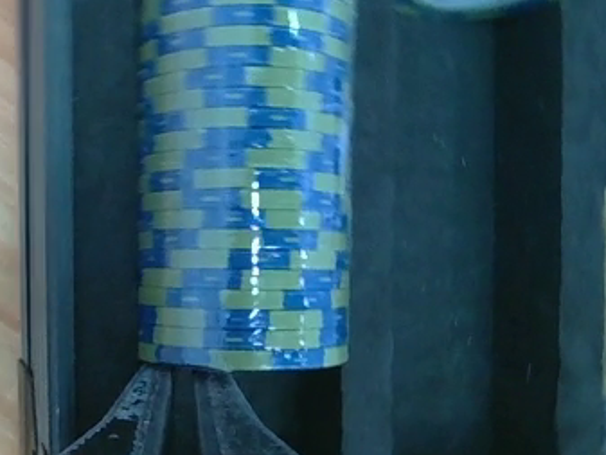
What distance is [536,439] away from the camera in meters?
0.17

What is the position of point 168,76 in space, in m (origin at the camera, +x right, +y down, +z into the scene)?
(-0.023, -0.025, 0.130)

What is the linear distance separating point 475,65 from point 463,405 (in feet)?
0.25

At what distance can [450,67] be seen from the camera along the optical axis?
182 mm

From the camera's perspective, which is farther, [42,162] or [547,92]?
[547,92]

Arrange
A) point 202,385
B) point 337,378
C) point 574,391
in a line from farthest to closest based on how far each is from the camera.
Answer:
point 574,391, point 337,378, point 202,385

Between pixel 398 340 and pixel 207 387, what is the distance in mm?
63

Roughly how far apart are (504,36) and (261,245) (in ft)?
0.29

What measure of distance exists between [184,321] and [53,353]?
0.02 meters

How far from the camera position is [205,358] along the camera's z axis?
12.4 cm

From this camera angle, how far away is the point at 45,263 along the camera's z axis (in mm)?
125

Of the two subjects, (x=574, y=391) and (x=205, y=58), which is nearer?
(x=205, y=58)

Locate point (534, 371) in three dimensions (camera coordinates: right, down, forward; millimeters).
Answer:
(49, 32, 176)

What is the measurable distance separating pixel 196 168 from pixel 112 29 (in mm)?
29

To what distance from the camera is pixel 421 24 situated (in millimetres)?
180

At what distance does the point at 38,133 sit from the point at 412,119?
85mm

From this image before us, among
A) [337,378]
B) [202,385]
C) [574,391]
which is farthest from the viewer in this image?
[574,391]

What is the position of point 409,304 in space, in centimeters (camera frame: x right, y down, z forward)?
(2.2, 1.7, 17.5)

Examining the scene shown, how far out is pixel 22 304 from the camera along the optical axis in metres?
0.17

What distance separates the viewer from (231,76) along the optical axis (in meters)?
0.13

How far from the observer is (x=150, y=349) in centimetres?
13.0

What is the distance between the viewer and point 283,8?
0.13 metres
